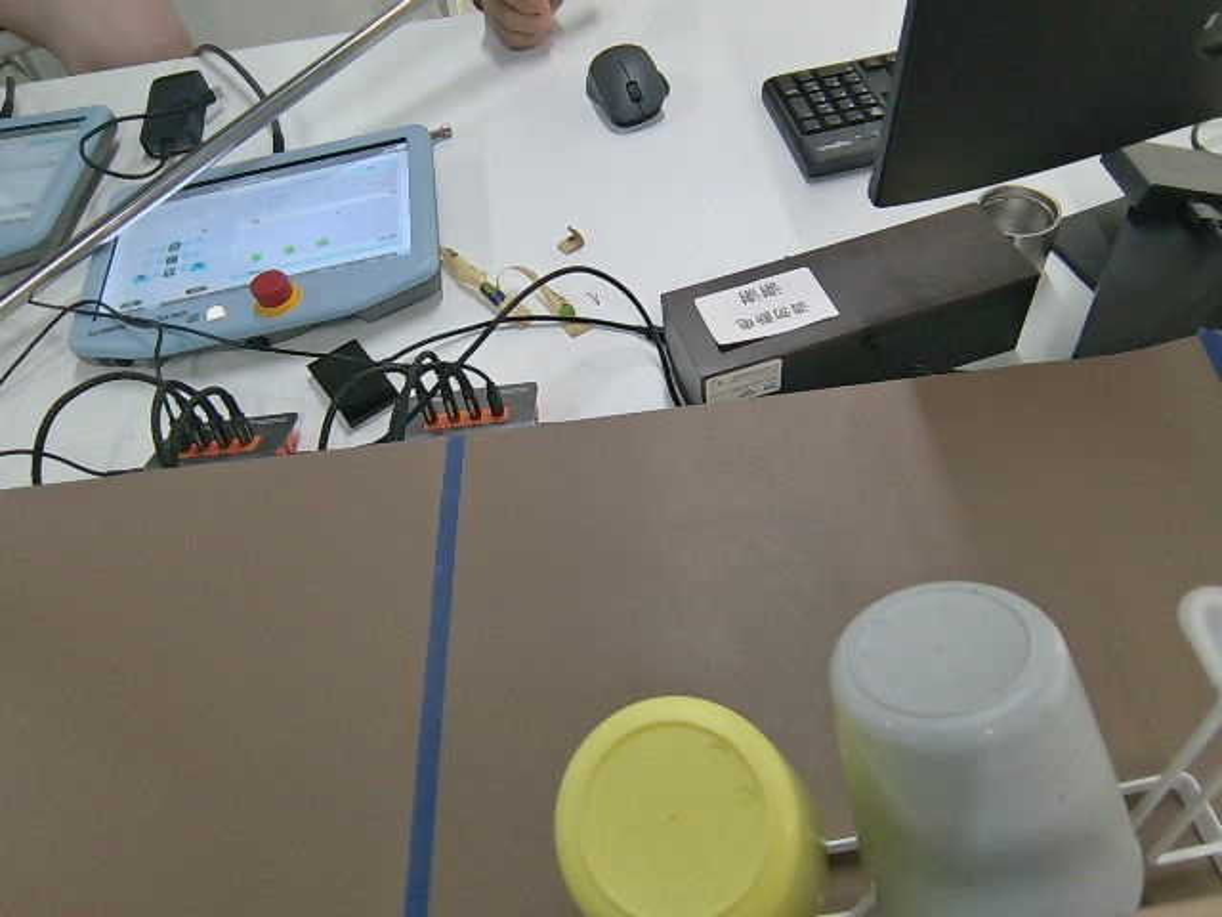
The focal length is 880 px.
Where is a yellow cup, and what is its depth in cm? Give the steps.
Position in the image: (684, 816)
Edge pixels: (558, 807), (812, 807)
Size in pixels = 812 − 558 = 254 px
True size ≈ 6.0 cm
Distance from the camera = focal length × true size ÷ size in pixels = 880 × 6.0 ÷ 254 = 20.8 cm
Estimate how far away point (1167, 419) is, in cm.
43.7
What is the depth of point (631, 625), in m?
0.406
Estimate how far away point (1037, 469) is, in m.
0.429
